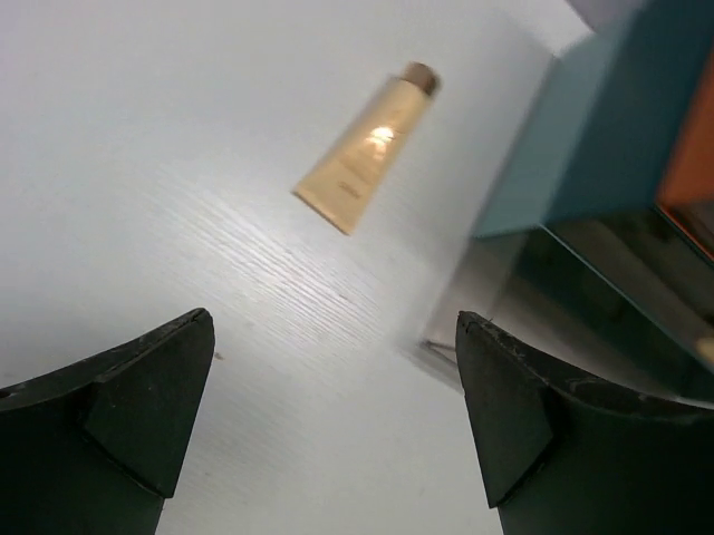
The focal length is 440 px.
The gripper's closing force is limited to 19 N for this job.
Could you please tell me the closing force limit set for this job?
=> 19 N
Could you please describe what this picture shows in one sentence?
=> A beige tube with a brown cap lies on a white surface, with a teal and orange box-like object on the right and two dark gripper fingers in the foreground.
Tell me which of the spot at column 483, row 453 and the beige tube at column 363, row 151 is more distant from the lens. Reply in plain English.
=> Given the spot at column 483, row 453 and the beige tube at column 363, row 151, the farther one from the lens is the beige tube at column 363, row 151.
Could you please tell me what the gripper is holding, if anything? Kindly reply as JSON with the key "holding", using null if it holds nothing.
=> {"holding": null}
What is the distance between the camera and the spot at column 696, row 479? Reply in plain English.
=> Relative to the camera, the spot at column 696, row 479 sits at a depth of 5.1 centimeters.
